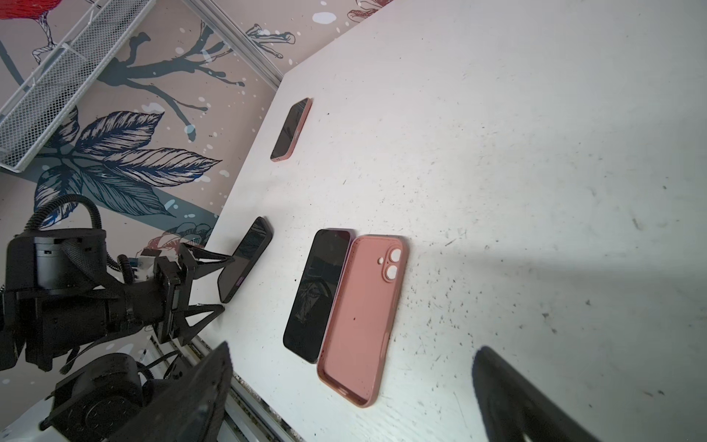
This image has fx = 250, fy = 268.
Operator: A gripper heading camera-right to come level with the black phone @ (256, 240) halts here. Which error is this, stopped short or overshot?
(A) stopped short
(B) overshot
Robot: B
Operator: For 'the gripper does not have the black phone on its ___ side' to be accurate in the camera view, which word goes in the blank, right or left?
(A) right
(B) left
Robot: A
